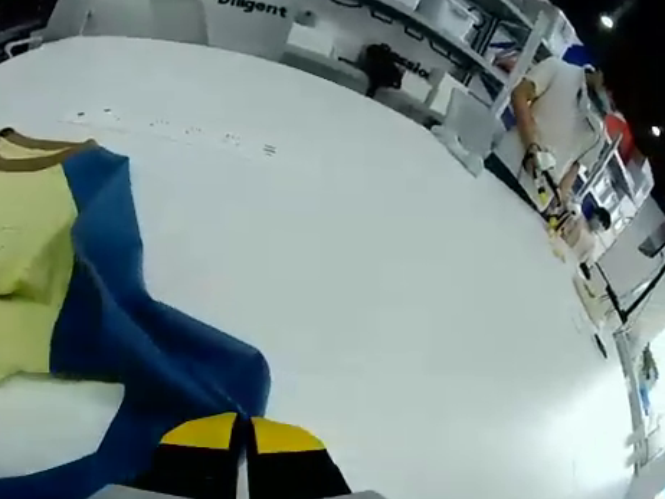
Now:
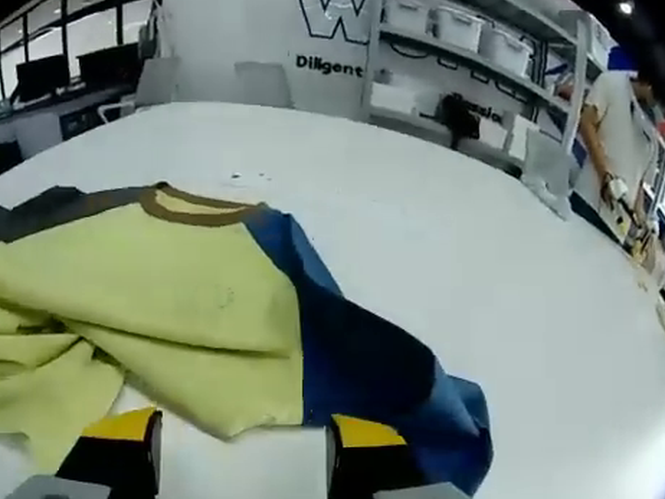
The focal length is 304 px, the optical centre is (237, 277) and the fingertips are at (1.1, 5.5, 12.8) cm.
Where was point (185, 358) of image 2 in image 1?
out of view
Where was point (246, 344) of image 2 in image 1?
[4, 287]
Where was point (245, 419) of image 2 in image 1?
[4, 365]
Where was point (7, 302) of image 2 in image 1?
out of view
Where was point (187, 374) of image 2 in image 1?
out of view
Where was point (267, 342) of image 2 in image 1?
[22, 284]
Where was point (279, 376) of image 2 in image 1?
[38, 321]
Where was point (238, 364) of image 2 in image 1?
[3, 310]
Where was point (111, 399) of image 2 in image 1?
out of view
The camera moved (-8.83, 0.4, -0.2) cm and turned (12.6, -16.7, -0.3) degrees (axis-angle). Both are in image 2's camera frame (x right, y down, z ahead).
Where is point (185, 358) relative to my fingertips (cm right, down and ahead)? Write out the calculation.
Same point in image 1: out of view, so can't triangulate
Depth by eye ≈ 16.2 cm
Right of the camera ≈ -2.9 cm
Down from the camera ≈ 4.5 cm
Offset = (right, down, depth) - fingertips = (-2.9, 4.5, 16.2) - (1.1, 5.5, 12.8) = (-4.0, -1.0, 3.4) cm
Between the fingers? no
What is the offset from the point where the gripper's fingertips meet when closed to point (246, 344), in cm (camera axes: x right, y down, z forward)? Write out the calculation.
Same point in image 1: (4, 287)
Lens distortion: too large to triangulate
Depth by eye ≈ 17.1 cm
Right of the camera = (x - centre x) · depth / focal length = (246 - 237) · 17.1 / 304 = 0.5 cm
Down from the camera = (y - centre y) · depth / focal length = (344 - 277) · 17.1 / 304 = 3.8 cm
Offset = (right, down, depth) - fingertips = (0.5, 3.8, 17.1) - (1.1, 5.5, 12.8) = (-0.6, -1.7, 4.3) cm
Between the fingers? no
